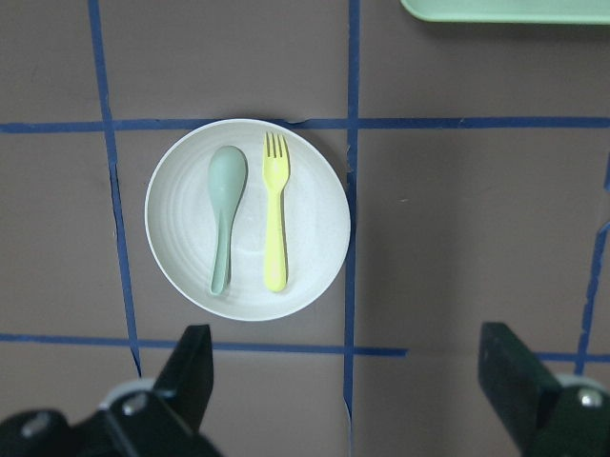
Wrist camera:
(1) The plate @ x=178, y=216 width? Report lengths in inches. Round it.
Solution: 8 inches
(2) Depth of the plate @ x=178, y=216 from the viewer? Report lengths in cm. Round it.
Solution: 45 centimetres
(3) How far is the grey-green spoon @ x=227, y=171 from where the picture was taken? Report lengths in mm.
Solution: 425 millimetres
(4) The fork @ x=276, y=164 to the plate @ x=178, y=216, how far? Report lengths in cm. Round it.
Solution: 12 centimetres
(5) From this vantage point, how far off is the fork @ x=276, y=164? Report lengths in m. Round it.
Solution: 0.42 metres
